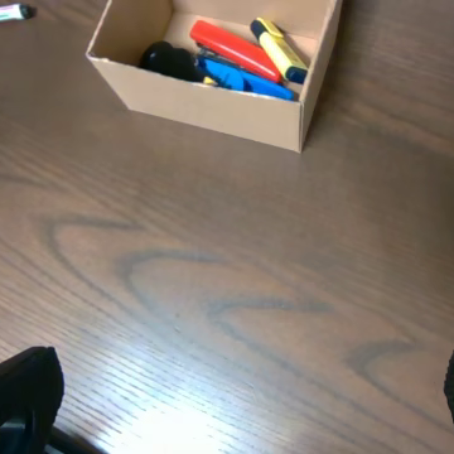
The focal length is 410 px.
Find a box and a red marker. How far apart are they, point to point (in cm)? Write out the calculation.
Box: at (257, 117), depth ≈ 36.0 cm
Red marker: at (216, 38), depth ≈ 40.2 cm
Gap in the image plane ≈ 9.8 cm
Depth gap = 40.2 - 36.0 = 4.2 cm
Total distance = sqrt(gap in the image plane^2 + depth gap^2) = sqrt(9.8^2 + 4.2^2) = 10.7 cm
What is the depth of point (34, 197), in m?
0.43
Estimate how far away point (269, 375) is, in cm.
36.7
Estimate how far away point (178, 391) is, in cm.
37.2
